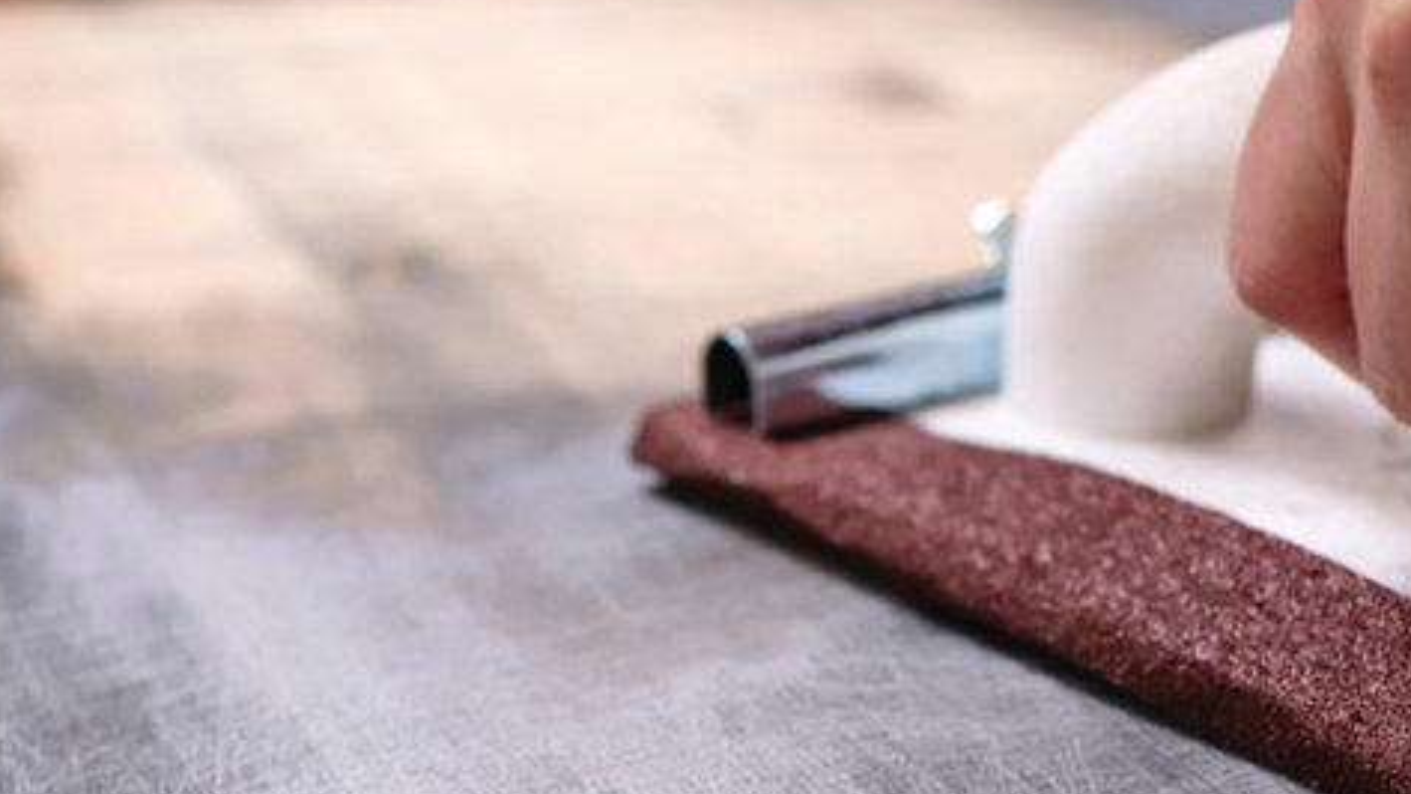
which is deeper the red sandpaper or the shiny metal tube at pixel (857, 359)

the shiny metal tube

How far is the red sandpaper at pixel (1302, 682) located from the shiny metal tube at pixel (857, 359) (inches)? A rough figure will do. Spell it out.

five inches

